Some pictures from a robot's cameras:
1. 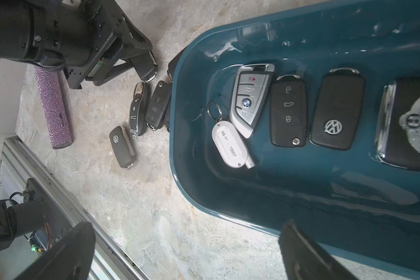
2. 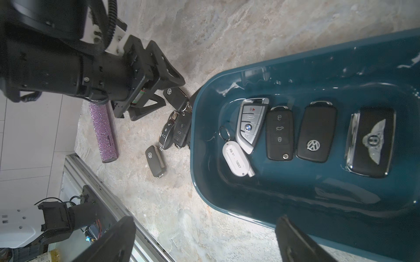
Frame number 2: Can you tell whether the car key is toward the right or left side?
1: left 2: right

2

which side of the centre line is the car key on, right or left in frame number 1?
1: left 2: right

2

